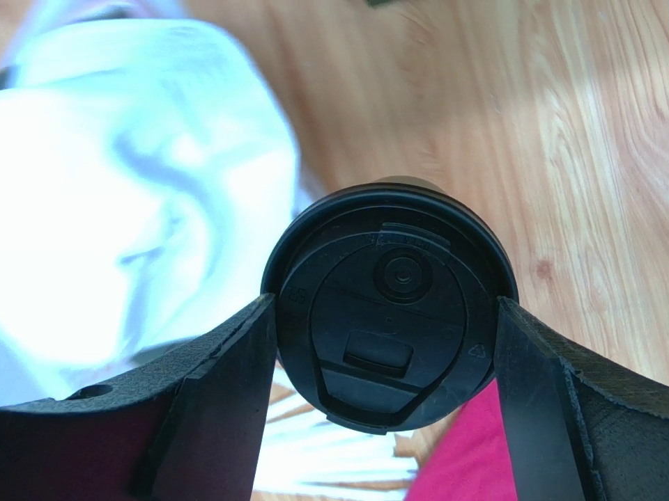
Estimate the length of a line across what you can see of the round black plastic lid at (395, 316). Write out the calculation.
True span ≈ 8.4 cm
Edge pixels: (363, 185), (423, 425)
Span in the image = √((423 - 363)² + (425 - 185)²) = 247 px
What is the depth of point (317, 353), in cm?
15.0
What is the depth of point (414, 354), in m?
0.147
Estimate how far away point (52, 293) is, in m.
0.273
